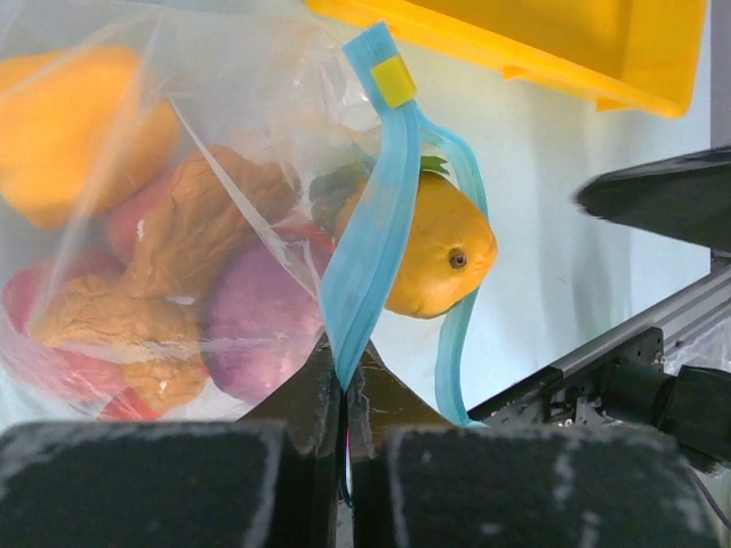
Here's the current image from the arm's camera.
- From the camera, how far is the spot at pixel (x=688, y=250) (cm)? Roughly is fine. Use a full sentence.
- Seen from the camera, the spot at pixel (x=688, y=250) lies at a depth of 60 cm.
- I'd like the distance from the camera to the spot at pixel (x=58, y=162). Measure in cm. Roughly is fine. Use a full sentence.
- The estimated depth of the spot at pixel (x=58, y=162) from the camera is 22 cm.
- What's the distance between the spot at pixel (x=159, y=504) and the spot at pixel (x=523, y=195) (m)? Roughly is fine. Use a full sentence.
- From the spot at pixel (x=159, y=504) to the spot at pixel (x=523, y=195) it is 0.45 m.
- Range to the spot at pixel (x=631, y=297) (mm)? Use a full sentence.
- The spot at pixel (x=631, y=297) has a depth from the camera of 552 mm.
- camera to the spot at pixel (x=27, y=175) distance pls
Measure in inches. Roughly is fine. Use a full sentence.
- The distance from the camera to the spot at pixel (x=27, y=175) is 9 in.
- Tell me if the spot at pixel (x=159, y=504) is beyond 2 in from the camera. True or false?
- False
